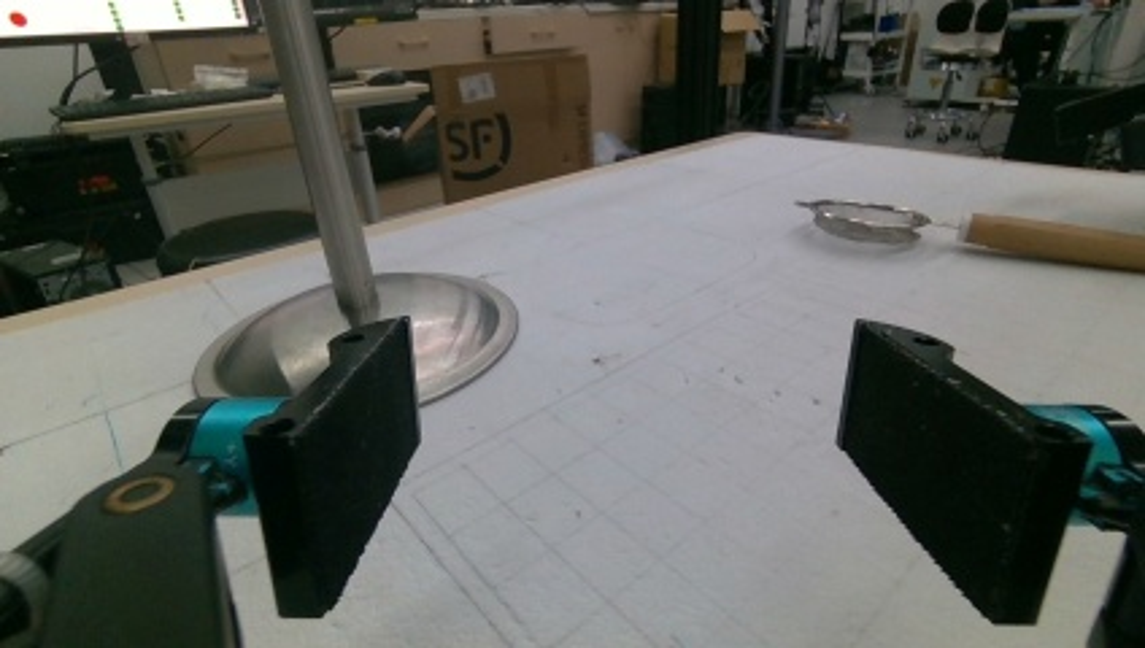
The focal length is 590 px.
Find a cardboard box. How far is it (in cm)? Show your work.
Pixel: (514, 103)
Endpoints: (437, 134), (590, 119)
Size in pixels = √((590 - 437)² + (134 - 119)²) = 154 px
Physical size ≈ 51.3 cm
Depth = focal length × physical size / size in pixels = 590 × 51.3 / 154 = 196.5 cm
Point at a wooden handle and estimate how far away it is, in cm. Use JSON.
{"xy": [1054, 241], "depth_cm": 32.2}
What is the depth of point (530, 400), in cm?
23.1
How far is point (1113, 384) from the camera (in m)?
0.22
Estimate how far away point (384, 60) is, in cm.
240.4
